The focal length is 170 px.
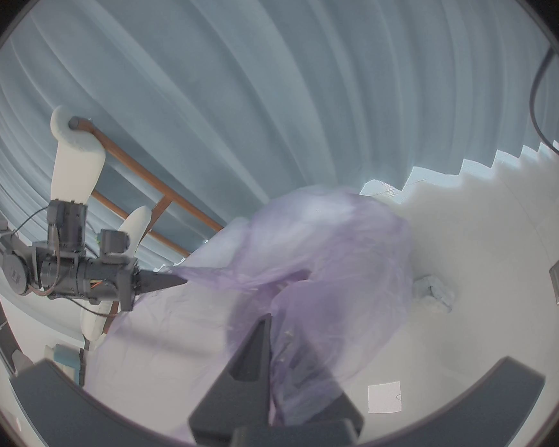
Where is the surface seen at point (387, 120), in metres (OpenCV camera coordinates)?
(0.281, -0.271, 0.354)

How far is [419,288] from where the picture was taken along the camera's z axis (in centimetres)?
32.2

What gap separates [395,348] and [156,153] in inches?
31.37

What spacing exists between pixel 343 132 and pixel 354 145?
0.216 ft

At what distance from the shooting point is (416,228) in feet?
1.416

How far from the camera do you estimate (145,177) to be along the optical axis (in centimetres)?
38.5

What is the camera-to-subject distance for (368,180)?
22.25 inches

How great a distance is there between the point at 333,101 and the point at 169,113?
415 mm

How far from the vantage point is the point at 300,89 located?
0.917 ft

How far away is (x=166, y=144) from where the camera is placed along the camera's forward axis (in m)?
0.385

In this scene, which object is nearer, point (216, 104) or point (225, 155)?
point (216, 104)

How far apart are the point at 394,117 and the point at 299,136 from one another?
25.1cm

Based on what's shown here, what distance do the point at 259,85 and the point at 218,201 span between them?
14.77 inches

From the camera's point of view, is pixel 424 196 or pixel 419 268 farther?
pixel 424 196

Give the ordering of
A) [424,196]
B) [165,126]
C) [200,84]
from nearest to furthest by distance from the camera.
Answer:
[200,84] < [165,126] < [424,196]

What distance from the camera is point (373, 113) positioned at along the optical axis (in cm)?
36.5

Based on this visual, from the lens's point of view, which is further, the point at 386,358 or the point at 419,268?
the point at 419,268

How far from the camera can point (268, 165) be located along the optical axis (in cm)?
46.3

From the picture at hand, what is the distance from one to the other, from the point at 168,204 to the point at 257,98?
1.256 ft

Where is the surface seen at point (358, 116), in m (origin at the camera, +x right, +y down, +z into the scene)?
(0.213, -0.292, 0.388)

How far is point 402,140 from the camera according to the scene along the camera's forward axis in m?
0.372

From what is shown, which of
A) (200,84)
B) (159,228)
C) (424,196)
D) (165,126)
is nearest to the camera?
(200,84)

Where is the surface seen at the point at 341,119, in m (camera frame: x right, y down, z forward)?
(0.161, -0.271, 0.385)
